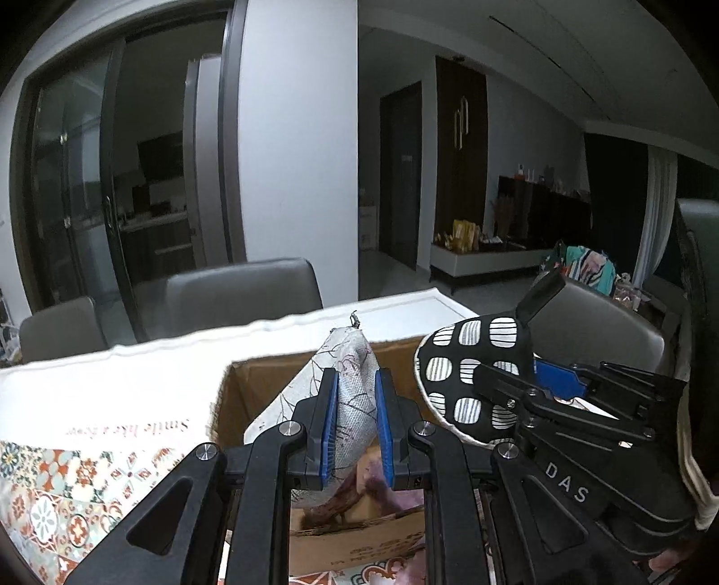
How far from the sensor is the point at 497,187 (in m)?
2.425

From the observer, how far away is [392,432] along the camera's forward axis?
3.00 inches

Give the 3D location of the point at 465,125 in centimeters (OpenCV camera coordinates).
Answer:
(102.0, -168.8, 203.5)

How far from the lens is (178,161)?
239.7 centimetres

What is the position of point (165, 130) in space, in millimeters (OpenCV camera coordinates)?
(-2179, -2003, 2112)

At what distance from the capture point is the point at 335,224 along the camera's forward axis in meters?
1.361

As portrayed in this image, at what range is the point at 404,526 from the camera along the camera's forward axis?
0.370 feet

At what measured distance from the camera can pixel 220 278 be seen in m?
0.556

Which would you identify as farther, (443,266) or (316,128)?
(443,266)

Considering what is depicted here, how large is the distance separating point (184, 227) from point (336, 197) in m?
2.293

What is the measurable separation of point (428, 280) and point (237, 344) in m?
2.448

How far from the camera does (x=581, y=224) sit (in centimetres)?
307.2

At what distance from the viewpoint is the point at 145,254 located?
2.520 meters

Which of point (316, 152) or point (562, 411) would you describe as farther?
point (316, 152)

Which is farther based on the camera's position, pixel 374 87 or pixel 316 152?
pixel 374 87

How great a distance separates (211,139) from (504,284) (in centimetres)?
280.9

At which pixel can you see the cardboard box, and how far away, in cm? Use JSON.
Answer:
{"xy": [252, 392], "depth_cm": 22.1}

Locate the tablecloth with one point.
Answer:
(113, 396)

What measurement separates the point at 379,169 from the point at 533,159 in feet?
6.597
